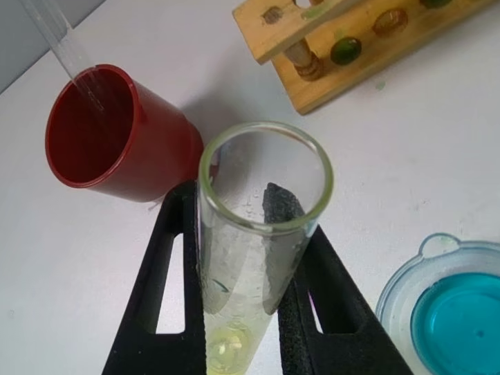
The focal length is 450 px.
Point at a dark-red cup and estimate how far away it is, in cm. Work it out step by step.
Location: (129, 160)
Edges: (112, 194), (136, 82)
Apparent span = √((136 − 112)² + (194 − 82)²) = 115 px
Physical span ≈ 7.2 cm
Distance from the camera = focal length × physical span ÷ apparent span = 450 × 7.2 ÷ 115 = 28.2 cm
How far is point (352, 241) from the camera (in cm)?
27.8
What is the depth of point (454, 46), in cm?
26.6
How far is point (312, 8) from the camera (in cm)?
22.1
